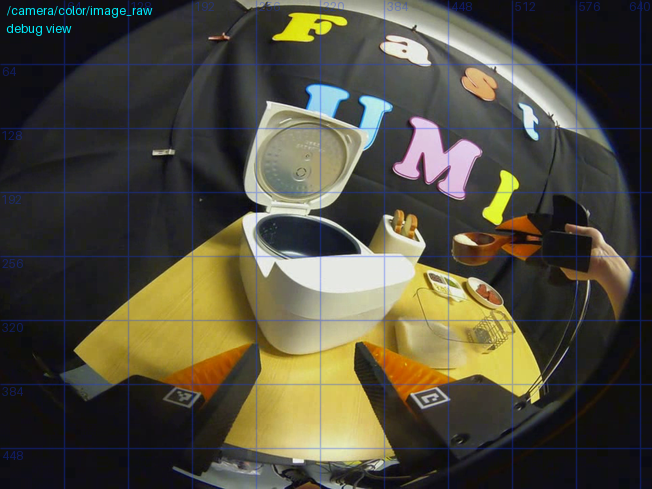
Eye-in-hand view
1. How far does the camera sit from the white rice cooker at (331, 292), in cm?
Estimated at 22.6 centimetres.
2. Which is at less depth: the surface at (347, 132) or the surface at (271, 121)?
The surface at (271, 121) is closer to the camera.
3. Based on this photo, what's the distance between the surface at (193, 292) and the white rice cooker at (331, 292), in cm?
30.5 centimetres
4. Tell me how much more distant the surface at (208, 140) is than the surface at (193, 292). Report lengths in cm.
About 31.3 centimetres.
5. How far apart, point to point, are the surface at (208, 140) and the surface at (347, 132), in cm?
approx 61.4 centimetres
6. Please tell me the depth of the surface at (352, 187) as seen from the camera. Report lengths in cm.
77.6 centimetres or so.
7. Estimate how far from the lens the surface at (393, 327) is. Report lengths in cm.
Approximately 43.7 centimetres.
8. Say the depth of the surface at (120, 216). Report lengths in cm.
About 50.1 centimetres from the camera.
